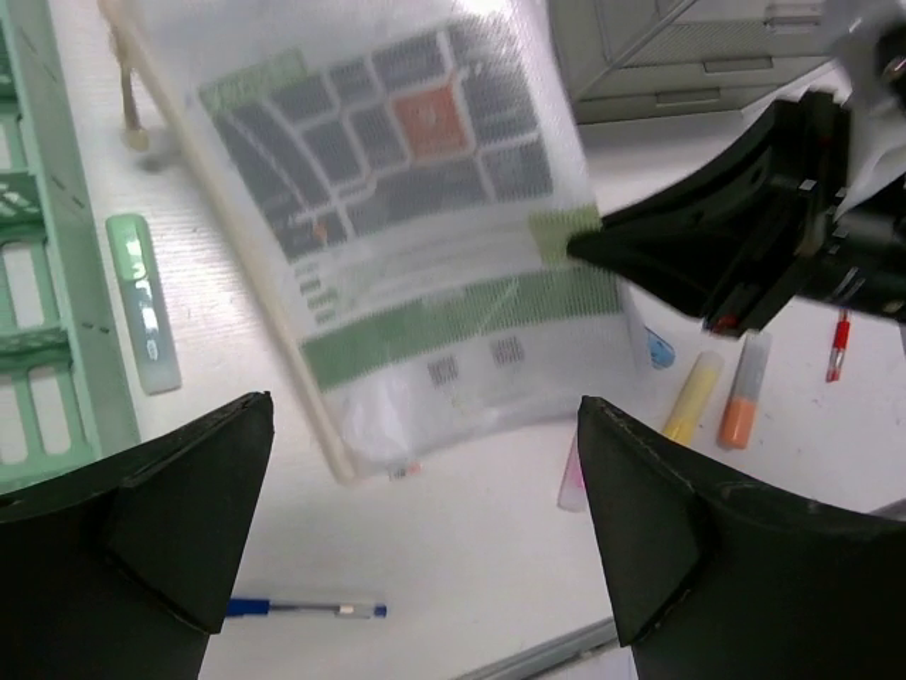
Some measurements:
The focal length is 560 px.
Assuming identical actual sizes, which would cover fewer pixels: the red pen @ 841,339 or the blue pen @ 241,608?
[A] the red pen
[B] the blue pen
[A] the red pen
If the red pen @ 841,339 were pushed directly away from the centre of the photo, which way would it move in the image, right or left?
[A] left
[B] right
[B] right
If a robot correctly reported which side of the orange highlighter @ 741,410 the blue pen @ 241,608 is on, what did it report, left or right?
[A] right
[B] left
[B] left
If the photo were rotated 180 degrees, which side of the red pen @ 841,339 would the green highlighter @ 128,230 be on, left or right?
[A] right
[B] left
[A] right
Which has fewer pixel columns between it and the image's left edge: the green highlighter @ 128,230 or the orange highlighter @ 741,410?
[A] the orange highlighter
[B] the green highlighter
[B] the green highlighter
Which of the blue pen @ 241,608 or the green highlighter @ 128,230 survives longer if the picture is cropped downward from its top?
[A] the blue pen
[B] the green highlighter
[A] the blue pen
